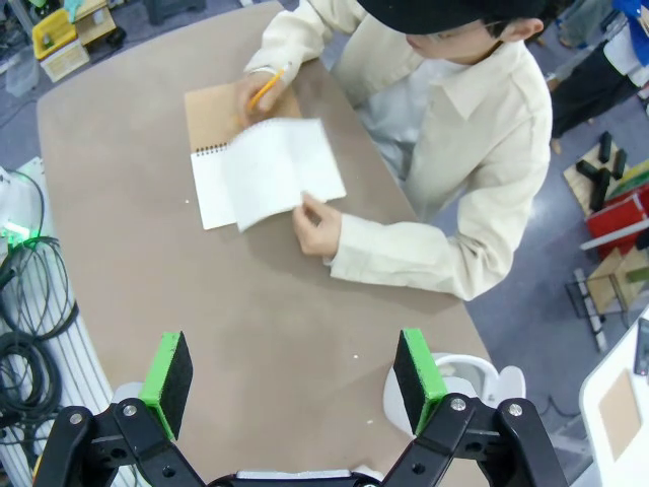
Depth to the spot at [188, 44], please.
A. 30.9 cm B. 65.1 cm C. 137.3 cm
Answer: B
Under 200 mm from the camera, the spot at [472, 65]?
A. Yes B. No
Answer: B
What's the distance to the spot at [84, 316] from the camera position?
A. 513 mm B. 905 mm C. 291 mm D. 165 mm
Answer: A
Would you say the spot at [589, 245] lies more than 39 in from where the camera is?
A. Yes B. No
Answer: A
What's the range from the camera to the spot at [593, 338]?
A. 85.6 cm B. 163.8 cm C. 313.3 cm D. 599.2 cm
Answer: B
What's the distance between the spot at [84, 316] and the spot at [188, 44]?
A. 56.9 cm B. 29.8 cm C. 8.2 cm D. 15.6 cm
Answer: A
